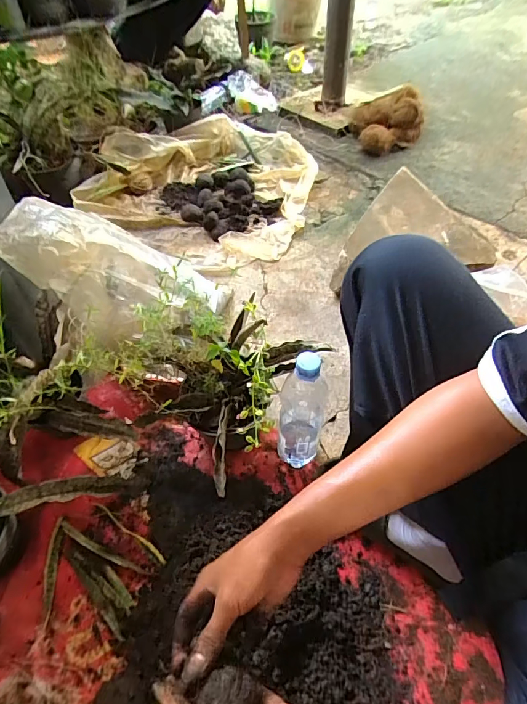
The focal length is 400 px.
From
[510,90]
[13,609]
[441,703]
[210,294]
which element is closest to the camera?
[441,703]

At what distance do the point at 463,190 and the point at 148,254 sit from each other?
0.932 metres

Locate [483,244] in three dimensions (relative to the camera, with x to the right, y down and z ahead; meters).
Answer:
(0.486, -0.237, 0.889)

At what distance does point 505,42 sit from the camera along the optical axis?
192.1cm

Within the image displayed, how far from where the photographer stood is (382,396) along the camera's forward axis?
41.8 cm

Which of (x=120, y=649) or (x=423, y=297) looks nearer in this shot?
(x=423, y=297)

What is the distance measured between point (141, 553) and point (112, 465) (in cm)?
15.8

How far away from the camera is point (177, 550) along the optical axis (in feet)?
1.912

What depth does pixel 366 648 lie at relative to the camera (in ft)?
1.703

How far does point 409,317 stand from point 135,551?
51.5 centimetres

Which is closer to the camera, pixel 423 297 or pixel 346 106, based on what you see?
pixel 423 297

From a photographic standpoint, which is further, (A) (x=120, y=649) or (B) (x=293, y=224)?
(B) (x=293, y=224)

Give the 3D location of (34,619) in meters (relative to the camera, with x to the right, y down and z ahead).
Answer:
(-0.314, 0.366, 0.553)

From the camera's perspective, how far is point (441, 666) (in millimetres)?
507

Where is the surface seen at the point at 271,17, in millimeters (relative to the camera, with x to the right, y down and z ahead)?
(32, -1377, 1660)

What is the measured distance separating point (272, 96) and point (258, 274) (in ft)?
3.058

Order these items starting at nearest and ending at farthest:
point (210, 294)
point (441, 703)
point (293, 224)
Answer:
point (441, 703) < point (210, 294) < point (293, 224)

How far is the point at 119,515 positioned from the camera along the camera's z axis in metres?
0.637

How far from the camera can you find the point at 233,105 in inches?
60.00

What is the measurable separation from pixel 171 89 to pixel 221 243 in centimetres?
64.2

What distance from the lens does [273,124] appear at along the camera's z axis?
4.910ft

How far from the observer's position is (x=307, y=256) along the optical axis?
40.02 inches

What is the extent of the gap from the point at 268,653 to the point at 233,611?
213mm
